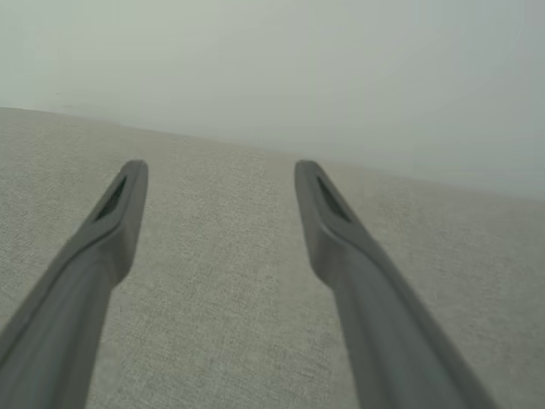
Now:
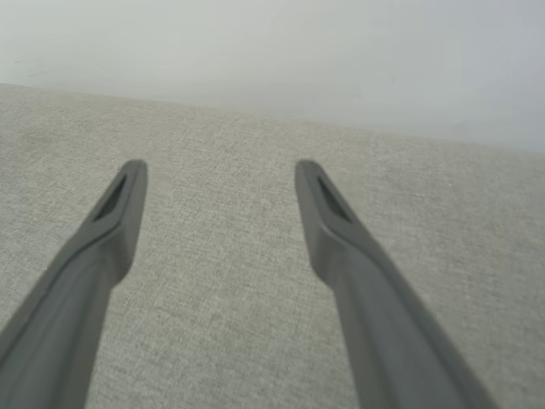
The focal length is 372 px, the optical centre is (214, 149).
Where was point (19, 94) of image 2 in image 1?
[82, 124]
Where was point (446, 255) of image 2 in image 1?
[410, 247]
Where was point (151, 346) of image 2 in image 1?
[231, 291]
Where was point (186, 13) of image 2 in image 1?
[215, 67]
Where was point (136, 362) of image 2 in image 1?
[224, 299]
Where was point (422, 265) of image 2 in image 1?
[395, 252]
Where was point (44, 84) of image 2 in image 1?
[79, 114]
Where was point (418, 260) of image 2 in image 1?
[393, 249]
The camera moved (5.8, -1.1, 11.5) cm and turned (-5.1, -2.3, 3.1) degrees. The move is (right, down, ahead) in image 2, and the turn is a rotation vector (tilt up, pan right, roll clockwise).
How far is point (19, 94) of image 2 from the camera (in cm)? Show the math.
Same point in image 1: (82, 124)
Lens distortion: small
With the camera's turn undone = (82, 124) rotated by (5.1, 2.3, -3.1) degrees = (95, 98)
Shift in x = 95 - 19 = 76 px
Pixels from centre = 95 - 214 = -119 px
Depth = (focal length · move right - pixels from centre · move ahead) / shift = (372 · 5.8 - (-119) · 11.5) / 76 = (2157.6 - (-1368.5)) / 76 = 3526.1 / 76 = 46.4 cm
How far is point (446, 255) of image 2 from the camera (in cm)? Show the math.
Same point in image 1: (410, 247)
Lens distortion: small
With the camera's turn undone = (410, 247) rotated by (5.1, 2.3, -3.1) degrees = (430, 203)
Shift in y = 203 - 255 = -52 px
Pixels from centre = 203 - 149 = 54 px
Depth = (focal length · move down - pixels from centre · move ahead) / shift = (372 · (-1.1) - 54 · 11.5) / (-52) = (-409.2 - 621) / (-52) = -1030.2 / (-52) = 19.8 cm
